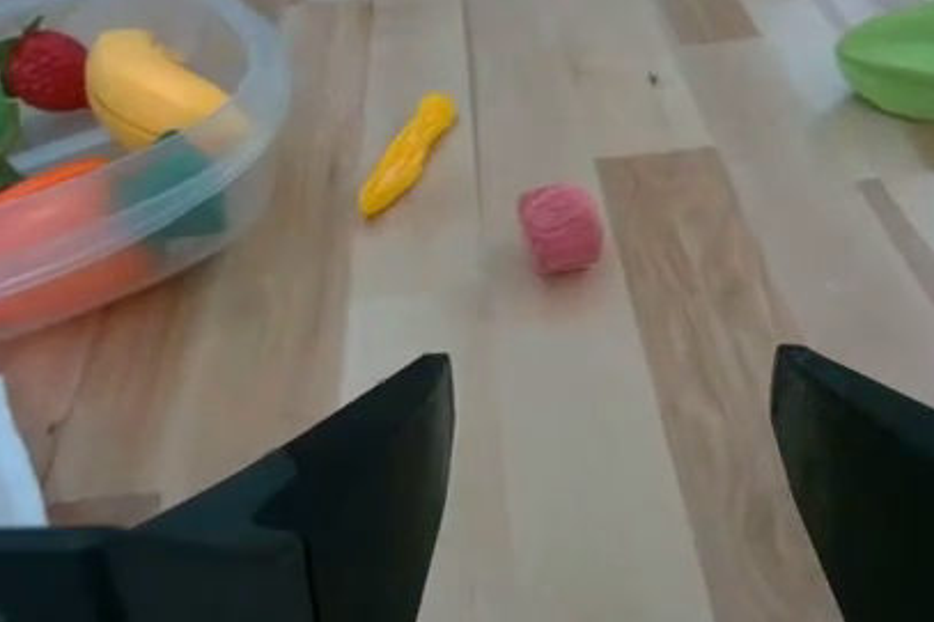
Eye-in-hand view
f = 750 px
The orange carrot located at x=17, y=235 lies roughly 18 centimeters from the fingertips.
In the photo, the banana located at x=154, y=86 is found to the left of the gripper.
The banana located at x=154, y=86 lies ahead of the gripper tips, along the gripper axis, by 17 centimeters.
